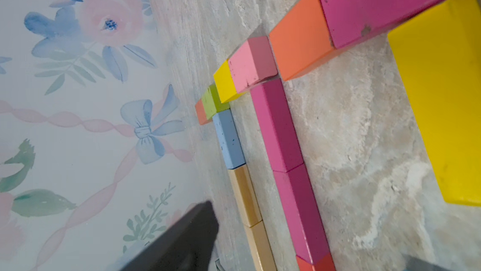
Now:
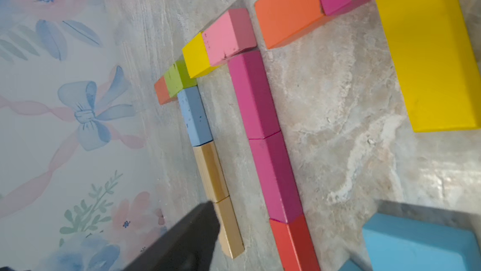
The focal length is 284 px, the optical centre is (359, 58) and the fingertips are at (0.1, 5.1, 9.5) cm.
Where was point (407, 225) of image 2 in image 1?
out of view
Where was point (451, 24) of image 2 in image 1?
out of view
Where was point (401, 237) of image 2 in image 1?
out of view
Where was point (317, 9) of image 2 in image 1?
[327, 41]
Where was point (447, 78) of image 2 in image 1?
[480, 138]
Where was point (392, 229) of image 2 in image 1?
out of view
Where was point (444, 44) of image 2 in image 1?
[475, 98]
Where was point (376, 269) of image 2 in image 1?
out of view
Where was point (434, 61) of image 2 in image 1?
[463, 117]
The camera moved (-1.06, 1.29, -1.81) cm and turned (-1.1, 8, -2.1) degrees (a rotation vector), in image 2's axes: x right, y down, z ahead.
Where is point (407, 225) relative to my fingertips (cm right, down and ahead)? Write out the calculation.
Match in image 1: out of view, so can't triangulate
Depth ≈ 14.2 cm
Right of the camera ≈ 2.4 cm
Down from the camera ≈ 7.8 cm
Offset = (right, down, depth) - fingertips = (2.4, 7.8, 14.2) - (0.1, 5.1, 9.5) = (2.3, 2.7, 4.7) cm
Between the fingers? no
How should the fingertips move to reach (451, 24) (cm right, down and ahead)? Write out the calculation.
Match in image 1: out of view, so can't triangulate
Depth ≈ 10.3 cm
Right of the camera = (x - centre x) · depth / focal length = (451 - 359) · 10.3 / 284 = 3.3 cm
Down from the camera = (y - centre y) · depth / focal length = (24 - 58) · 10.3 / 284 = -1.2 cm
Offset = (right, down, depth) - fingertips = (3.3, -1.2, 10.3) - (0.1, 5.1, 9.5) = (3.2, -6.3, 0.8) cm
Between the fingers? no
